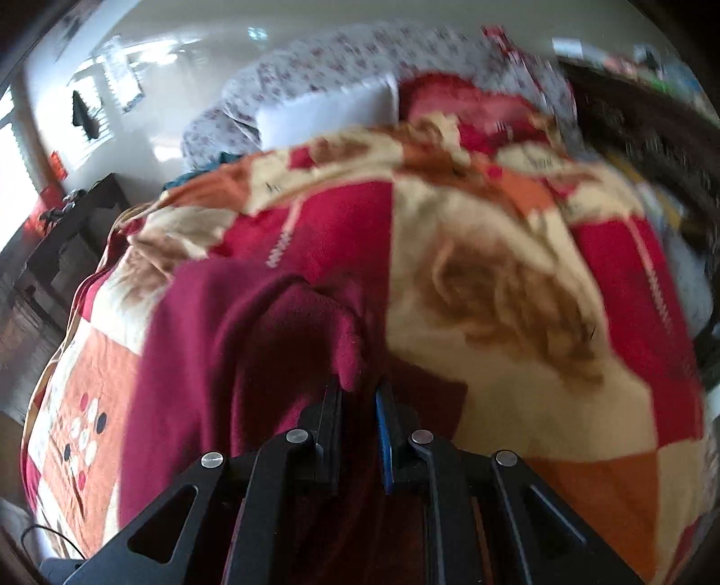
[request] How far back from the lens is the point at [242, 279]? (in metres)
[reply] 0.155 m
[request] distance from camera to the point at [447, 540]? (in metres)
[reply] 0.040 m
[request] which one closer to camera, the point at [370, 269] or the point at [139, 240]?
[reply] the point at [370, 269]
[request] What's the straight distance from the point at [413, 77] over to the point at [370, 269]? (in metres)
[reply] 0.648 m
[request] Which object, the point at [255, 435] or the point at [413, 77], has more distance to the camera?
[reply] the point at [413, 77]
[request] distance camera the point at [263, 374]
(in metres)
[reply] 0.119 m
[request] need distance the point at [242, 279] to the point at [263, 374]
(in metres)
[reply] 0.064 m
